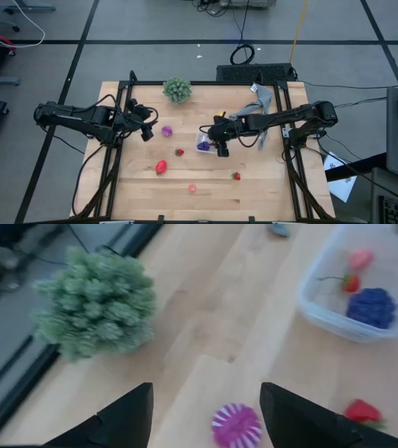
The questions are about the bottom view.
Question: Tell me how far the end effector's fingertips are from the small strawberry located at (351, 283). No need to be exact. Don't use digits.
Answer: thirty-three centimetres

